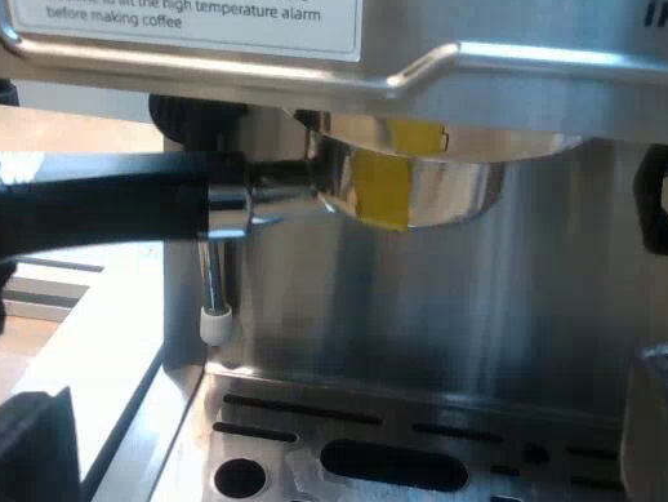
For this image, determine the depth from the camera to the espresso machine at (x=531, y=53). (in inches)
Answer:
5.8 inches or so.
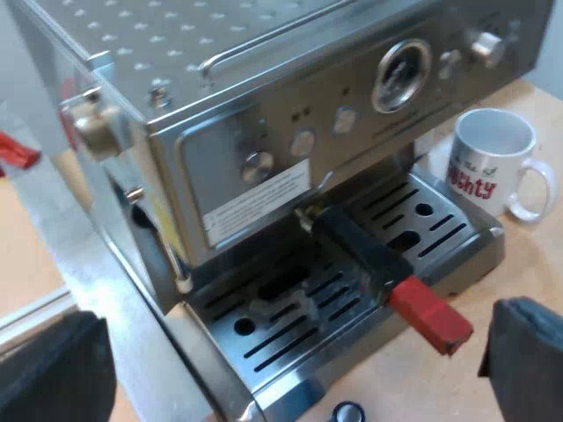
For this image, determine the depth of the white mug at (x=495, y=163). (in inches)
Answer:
21.4 inches or so.
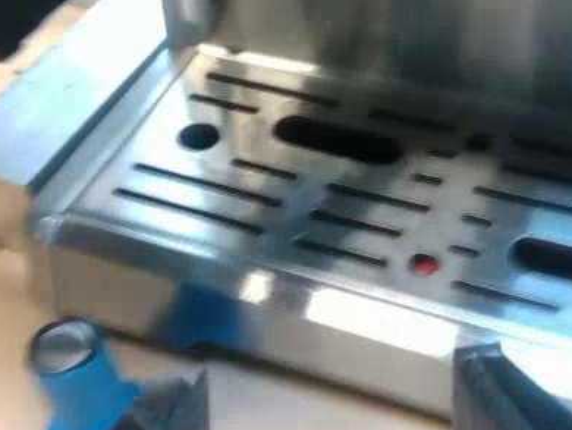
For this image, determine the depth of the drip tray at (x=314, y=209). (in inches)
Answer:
13.3 inches or so.
